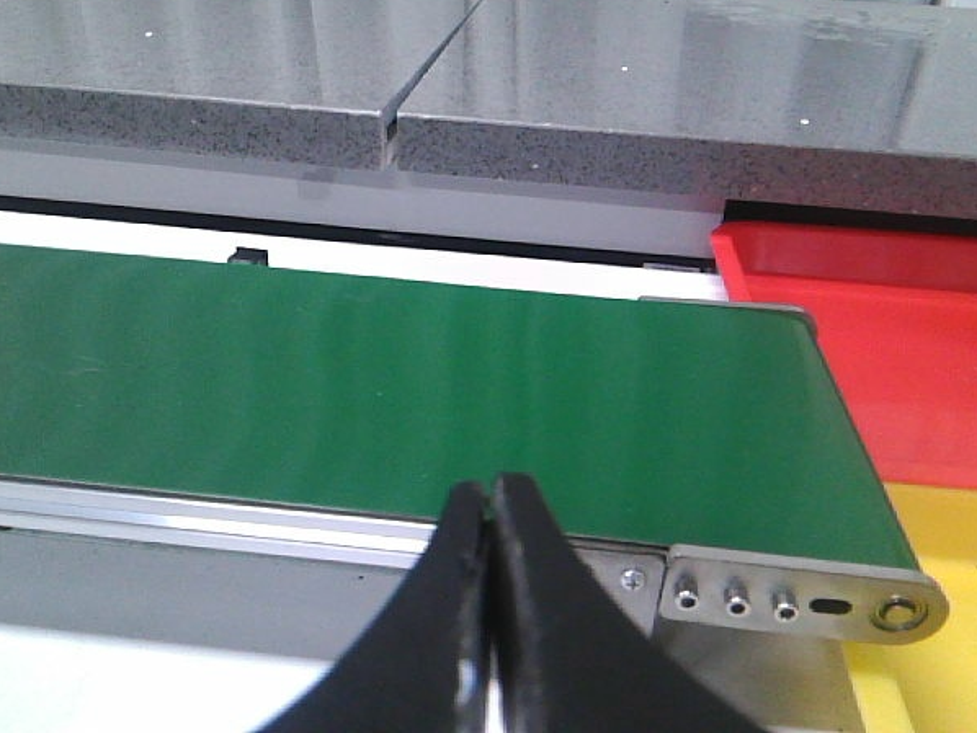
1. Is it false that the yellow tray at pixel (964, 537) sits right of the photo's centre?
no
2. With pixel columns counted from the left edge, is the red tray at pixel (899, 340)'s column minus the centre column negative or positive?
positive
